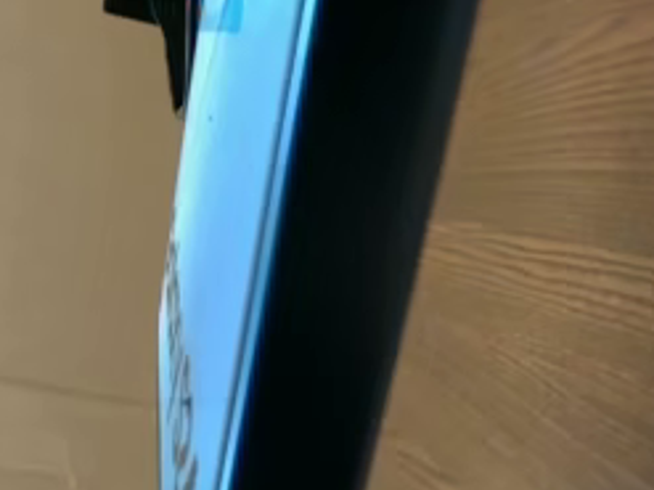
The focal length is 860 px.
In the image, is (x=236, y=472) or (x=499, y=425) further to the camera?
(x=499, y=425)

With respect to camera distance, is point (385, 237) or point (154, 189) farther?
point (154, 189)

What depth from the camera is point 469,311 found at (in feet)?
1.950

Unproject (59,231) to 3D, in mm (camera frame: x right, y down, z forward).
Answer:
(-252, -13, 783)

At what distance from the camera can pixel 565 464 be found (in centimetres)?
45.5

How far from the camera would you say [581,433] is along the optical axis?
1.466ft

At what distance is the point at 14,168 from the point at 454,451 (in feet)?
1.524

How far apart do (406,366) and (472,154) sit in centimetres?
17.2

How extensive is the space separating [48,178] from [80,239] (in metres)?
0.064

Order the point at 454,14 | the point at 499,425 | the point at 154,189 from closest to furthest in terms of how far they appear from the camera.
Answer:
the point at 454,14
the point at 499,425
the point at 154,189

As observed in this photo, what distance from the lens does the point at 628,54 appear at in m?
0.465

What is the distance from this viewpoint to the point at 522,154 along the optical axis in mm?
558

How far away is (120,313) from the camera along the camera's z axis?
807 mm

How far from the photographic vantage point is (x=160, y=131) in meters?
0.805

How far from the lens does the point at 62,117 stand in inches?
30.58

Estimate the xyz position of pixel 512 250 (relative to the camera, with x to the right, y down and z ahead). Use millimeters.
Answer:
(113, 3, 551)

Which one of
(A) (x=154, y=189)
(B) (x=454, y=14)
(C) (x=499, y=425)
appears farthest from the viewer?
(A) (x=154, y=189)

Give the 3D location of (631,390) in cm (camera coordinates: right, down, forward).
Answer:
(13.9, 6.8, 41.6)

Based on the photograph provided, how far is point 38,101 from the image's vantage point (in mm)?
769

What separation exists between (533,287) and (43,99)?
484mm

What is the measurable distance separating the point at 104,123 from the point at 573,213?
46.4 centimetres

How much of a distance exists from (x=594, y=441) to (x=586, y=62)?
0.688 feet
